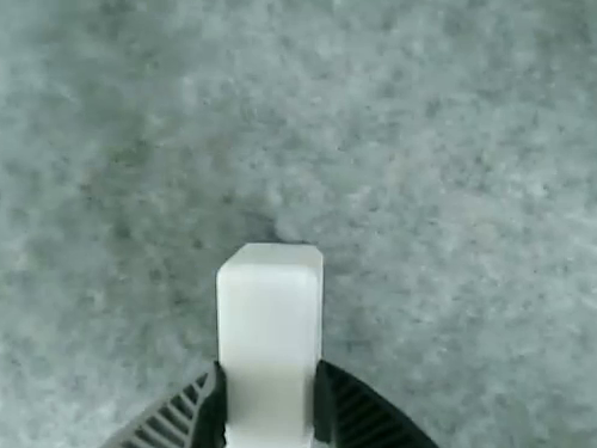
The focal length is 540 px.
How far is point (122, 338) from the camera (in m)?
0.151
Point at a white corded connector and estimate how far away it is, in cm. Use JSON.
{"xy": [269, 315], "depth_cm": 11.5}
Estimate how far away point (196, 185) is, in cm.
13.5
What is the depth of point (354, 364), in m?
0.142
